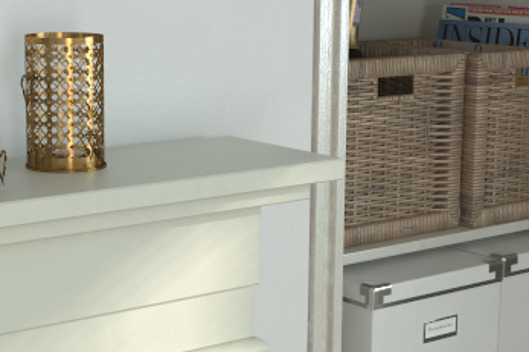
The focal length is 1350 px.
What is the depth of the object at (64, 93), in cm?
142.4
